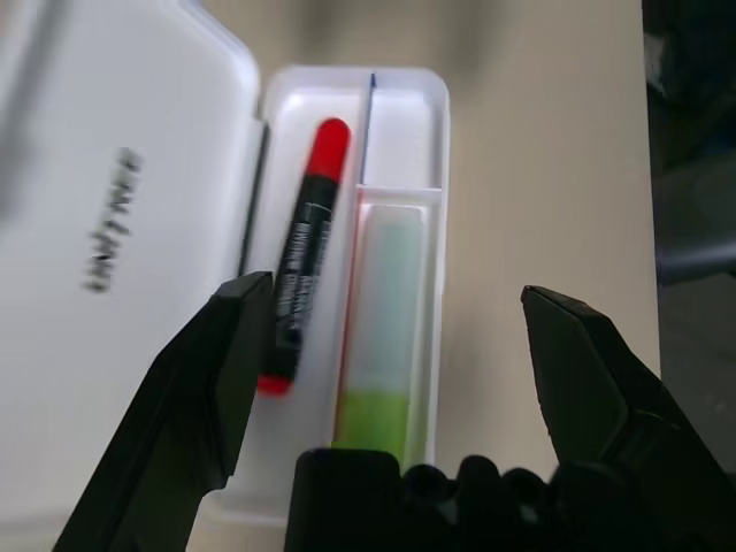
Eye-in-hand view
The 3D distance between pixel (45,85) and pixel (269,160) comes to 3.6 inches.
Pixel (636,291) sits 7.4 inches from the camera.
For pixel (702,62) versus pixel (269,160), closer to the camera is pixel (269,160).
From the lens, pixel (542,63) is about 8.7 inches away.
Looking through the camera, pixel (441,339) is about 7.4 inches away.
